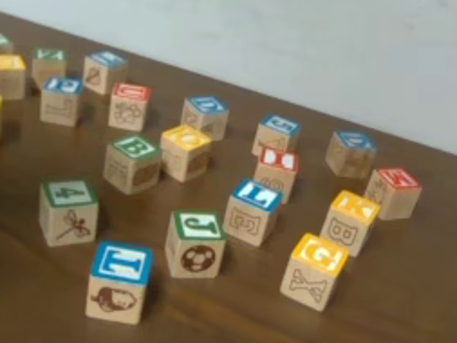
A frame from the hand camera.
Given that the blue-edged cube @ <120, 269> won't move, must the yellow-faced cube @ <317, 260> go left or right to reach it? left
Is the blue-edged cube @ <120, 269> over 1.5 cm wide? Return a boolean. true
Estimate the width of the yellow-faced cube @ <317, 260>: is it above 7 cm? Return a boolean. false
